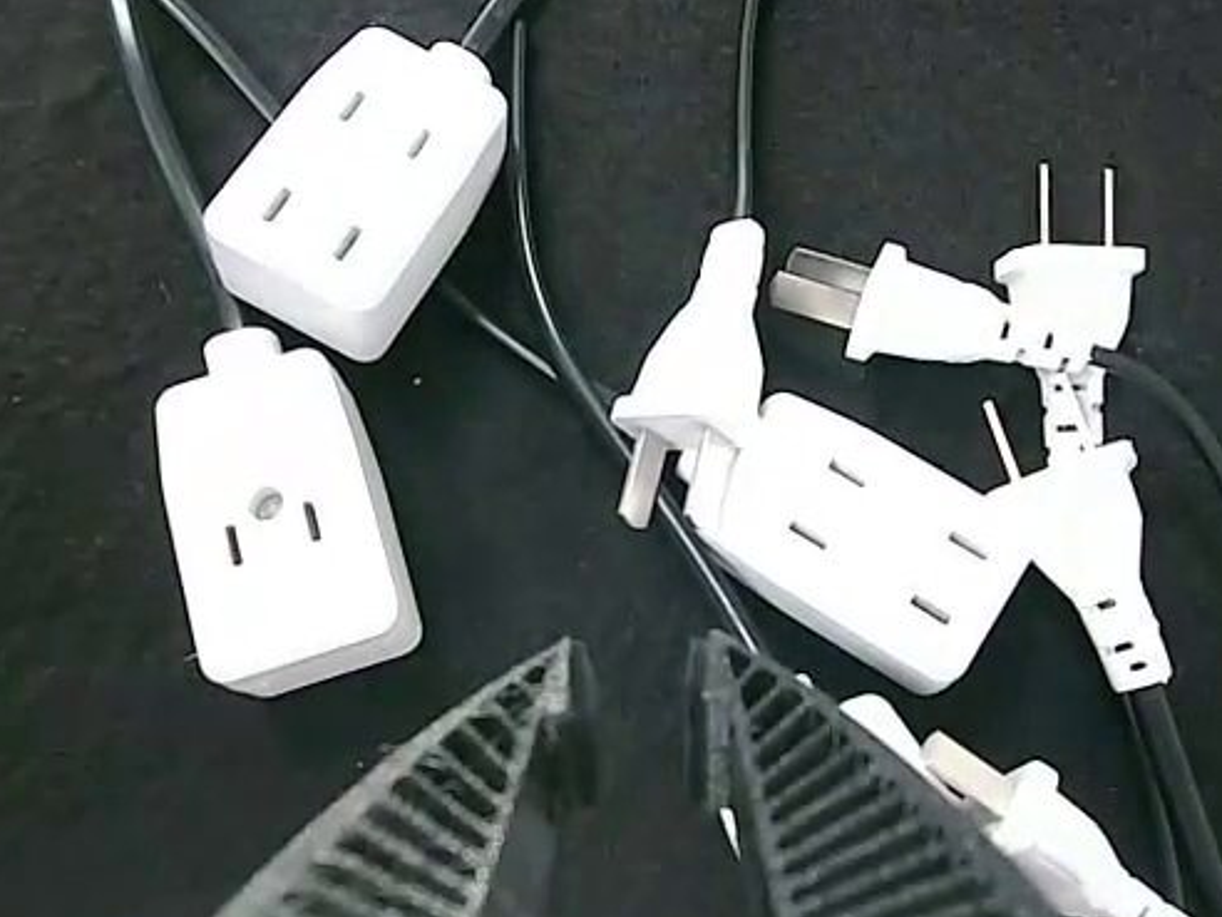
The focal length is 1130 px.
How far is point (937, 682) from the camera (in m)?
0.172
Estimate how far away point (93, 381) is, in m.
0.192
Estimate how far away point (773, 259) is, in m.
0.203
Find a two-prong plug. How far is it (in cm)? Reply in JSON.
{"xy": [691, 398], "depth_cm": 17.3}
